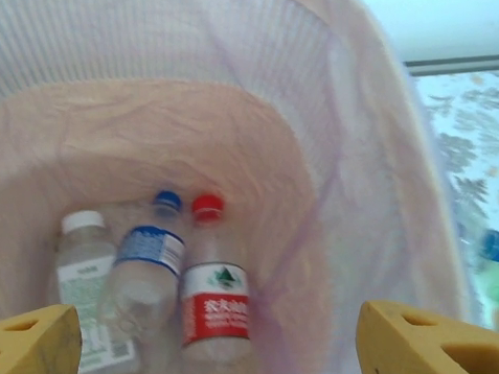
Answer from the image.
Suppose a half-photo thumbnail must include the blue cap located at (166,199). Which half, left or right, should it show? -> left
Would at least one of these be false in the camera view: 'the blue cap located at (166,199) is right of the gripper', 'the gripper is left of the blue cap located at (166,199)'? -> yes
